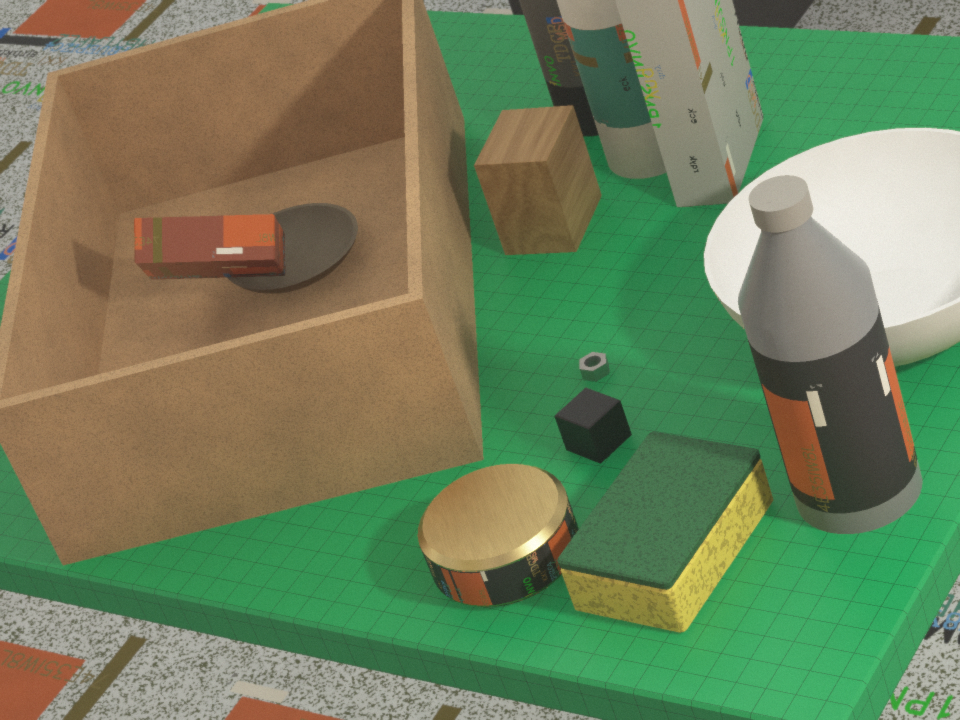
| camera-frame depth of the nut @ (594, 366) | 1.60 m |
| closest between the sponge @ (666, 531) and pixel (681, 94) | the sponge @ (666, 531) |
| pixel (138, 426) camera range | 1.55 m |
